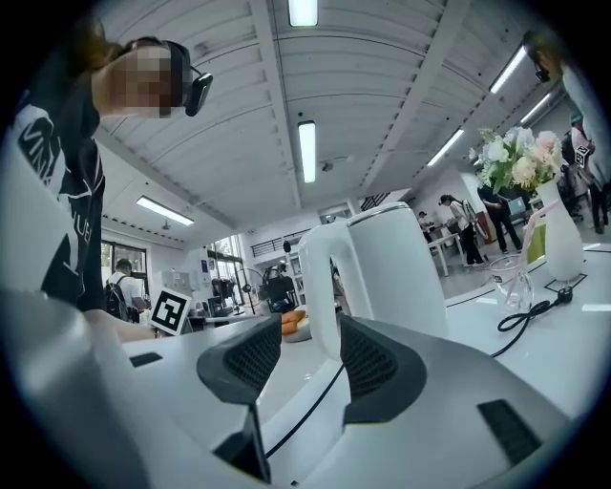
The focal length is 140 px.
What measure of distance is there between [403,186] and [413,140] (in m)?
1.804

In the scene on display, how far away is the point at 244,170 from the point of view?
220.2 centimetres

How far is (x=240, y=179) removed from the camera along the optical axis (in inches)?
92.41

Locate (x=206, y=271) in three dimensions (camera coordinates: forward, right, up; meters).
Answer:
(4.335, -3.435, -0.873)

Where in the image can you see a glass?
(511,278)

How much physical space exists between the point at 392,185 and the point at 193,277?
665.7 cm

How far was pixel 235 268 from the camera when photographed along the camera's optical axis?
5245 millimetres

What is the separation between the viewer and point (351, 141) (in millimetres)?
2170

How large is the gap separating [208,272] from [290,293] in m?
3.114

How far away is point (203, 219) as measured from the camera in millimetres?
3055

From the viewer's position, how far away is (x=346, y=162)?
2.718 meters

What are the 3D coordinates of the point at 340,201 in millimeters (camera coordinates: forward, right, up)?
(3862, 929, 1259)

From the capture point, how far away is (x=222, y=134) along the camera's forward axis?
143.3cm

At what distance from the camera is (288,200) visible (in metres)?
3.561

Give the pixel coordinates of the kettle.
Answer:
(396, 272)

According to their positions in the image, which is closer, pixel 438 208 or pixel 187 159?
pixel 187 159

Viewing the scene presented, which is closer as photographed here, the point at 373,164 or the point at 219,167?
the point at 219,167

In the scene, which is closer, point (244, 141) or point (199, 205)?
point (244, 141)

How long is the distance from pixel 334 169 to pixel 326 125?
1145mm
